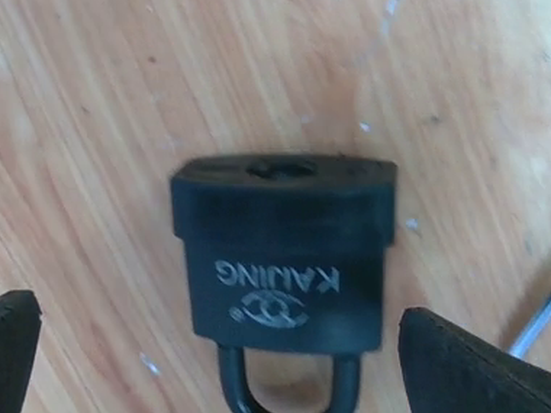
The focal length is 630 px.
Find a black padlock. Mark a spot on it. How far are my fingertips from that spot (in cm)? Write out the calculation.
Where the fingertips would meet: pixel (216, 315), depth ≈ 14.9 cm
Black padlock: pixel (283, 216), depth ≈ 15.1 cm
Forward = object depth - fingertip depth = 15.1 - 14.9 = 0.2 cm
Right of the fingertips ≈ 1.6 cm
Down from the fingertips ≈ -2.3 cm
Distance = √(forward² + right² + down²) = √(0.2² + 1.6² + (-2.3)²) = 2.8 cm
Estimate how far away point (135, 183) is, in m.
0.190
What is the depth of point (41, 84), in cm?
18.7
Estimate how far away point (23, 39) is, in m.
0.184
